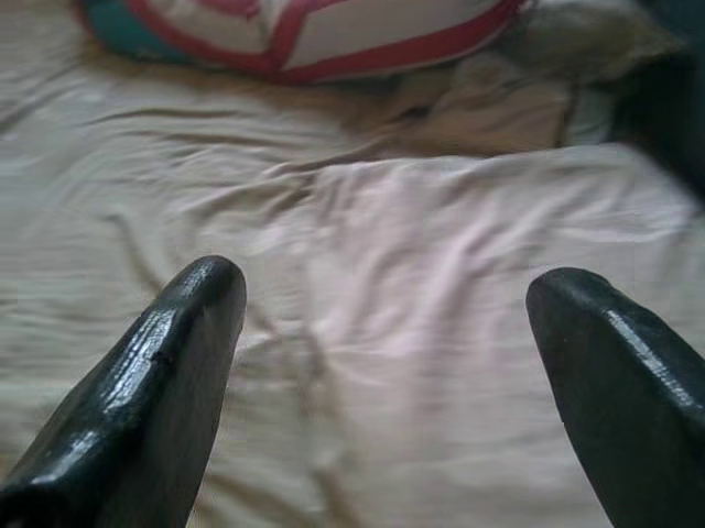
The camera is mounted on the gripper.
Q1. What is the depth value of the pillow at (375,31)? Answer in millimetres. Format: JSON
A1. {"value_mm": 659}

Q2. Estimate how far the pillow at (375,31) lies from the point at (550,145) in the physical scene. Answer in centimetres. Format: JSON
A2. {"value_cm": 32.3}

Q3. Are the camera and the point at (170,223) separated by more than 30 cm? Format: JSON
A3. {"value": true}

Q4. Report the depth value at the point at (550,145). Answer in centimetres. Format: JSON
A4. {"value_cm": 69.1}

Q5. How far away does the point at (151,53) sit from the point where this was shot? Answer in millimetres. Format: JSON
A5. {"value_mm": 853}

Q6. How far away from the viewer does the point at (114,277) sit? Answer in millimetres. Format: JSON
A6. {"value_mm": 479}

